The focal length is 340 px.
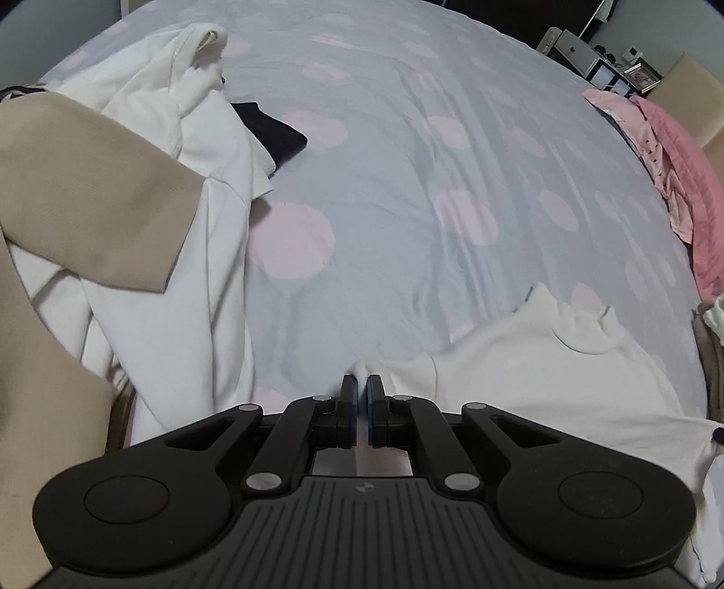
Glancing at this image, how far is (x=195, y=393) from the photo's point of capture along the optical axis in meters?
0.13

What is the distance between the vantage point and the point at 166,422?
0.12 m

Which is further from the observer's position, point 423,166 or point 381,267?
point 423,166

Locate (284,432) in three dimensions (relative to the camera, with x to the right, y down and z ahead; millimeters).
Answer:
(-20, 34, 79)

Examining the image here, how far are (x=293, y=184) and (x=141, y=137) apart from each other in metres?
0.14

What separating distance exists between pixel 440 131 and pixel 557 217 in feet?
0.59

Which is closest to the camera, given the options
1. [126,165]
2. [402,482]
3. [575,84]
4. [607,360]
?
[402,482]

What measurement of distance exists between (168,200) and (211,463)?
0.15m

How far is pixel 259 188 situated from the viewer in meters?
0.21

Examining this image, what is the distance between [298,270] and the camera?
23.1cm

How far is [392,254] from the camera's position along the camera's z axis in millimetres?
258

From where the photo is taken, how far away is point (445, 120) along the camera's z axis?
0.38 metres

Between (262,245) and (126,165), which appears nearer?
(126,165)

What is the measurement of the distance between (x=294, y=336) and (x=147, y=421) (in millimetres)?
111

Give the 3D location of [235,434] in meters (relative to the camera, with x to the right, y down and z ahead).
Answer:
(-0.033, 0.035, 0.076)

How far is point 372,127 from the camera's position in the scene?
329 millimetres

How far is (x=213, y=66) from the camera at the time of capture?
0.21 metres

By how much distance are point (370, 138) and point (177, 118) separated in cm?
19.8

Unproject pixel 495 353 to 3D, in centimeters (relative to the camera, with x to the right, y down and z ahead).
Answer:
(9.6, 3.9, 22.8)

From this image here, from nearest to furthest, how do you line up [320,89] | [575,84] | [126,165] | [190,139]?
[126,165]
[190,139]
[320,89]
[575,84]

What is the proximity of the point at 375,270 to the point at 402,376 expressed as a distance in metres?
0.09

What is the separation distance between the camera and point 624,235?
41.1 cm

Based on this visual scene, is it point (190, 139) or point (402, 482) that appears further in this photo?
point (190, 139)
